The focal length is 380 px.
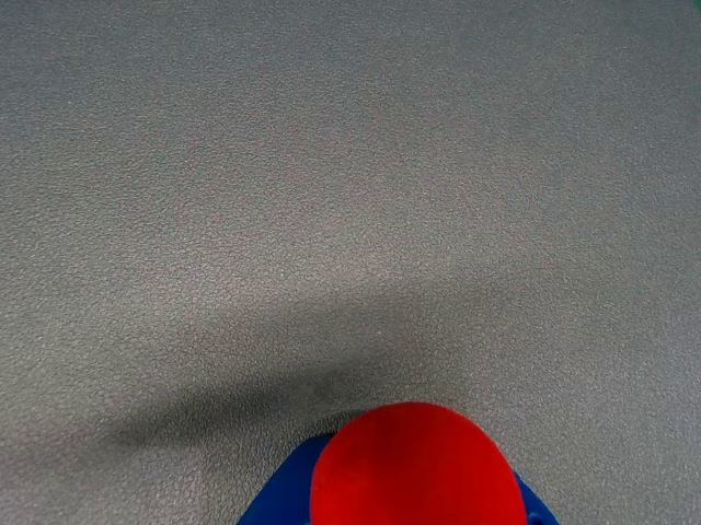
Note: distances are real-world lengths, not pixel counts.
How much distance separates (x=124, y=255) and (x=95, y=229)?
10mm

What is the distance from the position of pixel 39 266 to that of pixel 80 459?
4.4 centimetres

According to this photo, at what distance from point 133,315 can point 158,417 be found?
23 mm

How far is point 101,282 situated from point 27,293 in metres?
0.016

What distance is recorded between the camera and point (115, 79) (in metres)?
0.104

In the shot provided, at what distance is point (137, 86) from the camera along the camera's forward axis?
104mm

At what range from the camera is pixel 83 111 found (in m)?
0.100

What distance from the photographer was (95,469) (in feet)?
0.244

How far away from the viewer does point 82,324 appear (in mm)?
83

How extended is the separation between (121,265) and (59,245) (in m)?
0.015

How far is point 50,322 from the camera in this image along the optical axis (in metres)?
0.083

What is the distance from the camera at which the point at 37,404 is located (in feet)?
0.253

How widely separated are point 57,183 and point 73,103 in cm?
2.4

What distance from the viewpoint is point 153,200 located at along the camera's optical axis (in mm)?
94

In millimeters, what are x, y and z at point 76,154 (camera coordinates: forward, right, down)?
(96, -69, -29)

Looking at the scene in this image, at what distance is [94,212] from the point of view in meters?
0.091

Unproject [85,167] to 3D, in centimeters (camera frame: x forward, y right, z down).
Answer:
(9.5, -6.5, -2.5)

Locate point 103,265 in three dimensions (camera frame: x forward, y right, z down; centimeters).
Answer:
(8.7, -5.6, -0.1)
